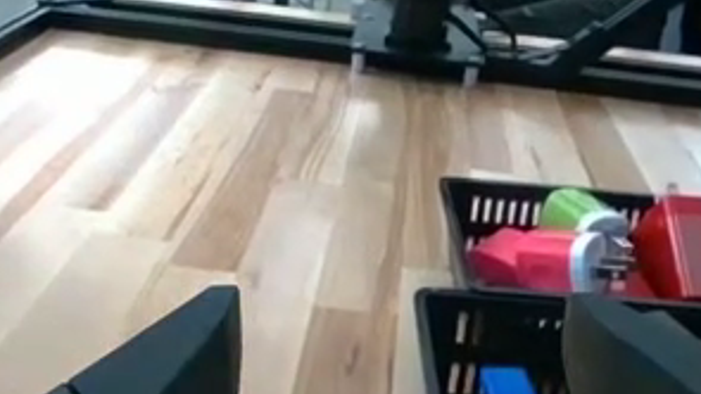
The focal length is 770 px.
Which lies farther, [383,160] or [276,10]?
[276,10]

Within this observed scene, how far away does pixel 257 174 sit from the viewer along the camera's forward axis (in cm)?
53.6

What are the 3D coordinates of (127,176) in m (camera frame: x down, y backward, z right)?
(-0.014, -0.514, -0.150)

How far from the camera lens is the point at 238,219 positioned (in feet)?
1.580

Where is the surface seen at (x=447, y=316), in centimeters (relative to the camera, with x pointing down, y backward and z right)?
(5.2, -33.4, 4.2)

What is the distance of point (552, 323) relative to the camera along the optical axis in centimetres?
33.9

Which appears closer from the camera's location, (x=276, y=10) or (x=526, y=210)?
(x=526, y=210)

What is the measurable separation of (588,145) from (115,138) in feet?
1.233

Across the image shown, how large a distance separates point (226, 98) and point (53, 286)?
0.934 feet

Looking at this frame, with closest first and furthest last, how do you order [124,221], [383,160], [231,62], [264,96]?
[124,221] → [383,160] → [264,96] → [231,62]

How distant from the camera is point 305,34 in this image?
0.785m

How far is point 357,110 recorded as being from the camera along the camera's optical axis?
2.154ft

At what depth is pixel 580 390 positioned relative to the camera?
9.9 centimetres

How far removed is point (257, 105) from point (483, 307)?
36.2 centimetres

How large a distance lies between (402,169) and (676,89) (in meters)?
0.346

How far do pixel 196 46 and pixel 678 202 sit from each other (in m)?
0.510

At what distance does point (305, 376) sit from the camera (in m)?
0.363

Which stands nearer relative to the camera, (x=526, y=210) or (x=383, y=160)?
(x=526, y=210)

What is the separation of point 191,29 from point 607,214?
20.00 inches

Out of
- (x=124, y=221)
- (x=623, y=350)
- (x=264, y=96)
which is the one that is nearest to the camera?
(x=623, y=350)

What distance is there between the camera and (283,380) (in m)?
0.358

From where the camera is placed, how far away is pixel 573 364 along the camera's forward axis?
0.103m

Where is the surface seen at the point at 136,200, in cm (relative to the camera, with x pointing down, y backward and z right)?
(0.2, -49.0, -13.7)
